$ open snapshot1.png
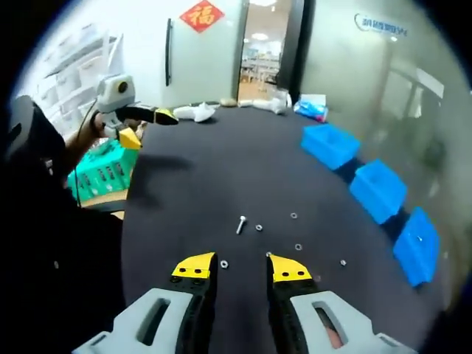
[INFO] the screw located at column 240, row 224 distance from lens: 20.0cm.
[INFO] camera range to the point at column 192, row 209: 21.3cm.
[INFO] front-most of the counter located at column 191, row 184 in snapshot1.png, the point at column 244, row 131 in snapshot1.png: The counter located at column 191, row 184 in snapshot1.png.
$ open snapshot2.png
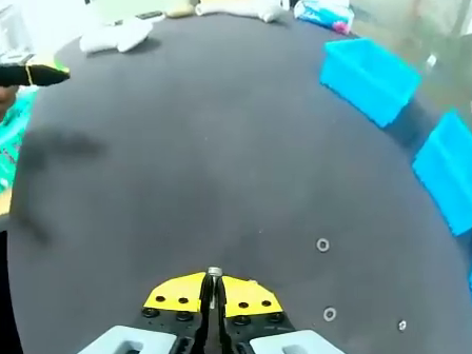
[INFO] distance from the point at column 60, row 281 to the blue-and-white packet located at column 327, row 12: 63.3cm.
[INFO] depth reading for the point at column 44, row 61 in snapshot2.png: 12.5cm.
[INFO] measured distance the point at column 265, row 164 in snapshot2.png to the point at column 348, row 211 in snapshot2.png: 7.9cm.
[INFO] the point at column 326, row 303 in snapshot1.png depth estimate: 4.7cm.
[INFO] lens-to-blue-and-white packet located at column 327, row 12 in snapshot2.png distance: 38.1cm.
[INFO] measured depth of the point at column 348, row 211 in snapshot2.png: 16.5cm.
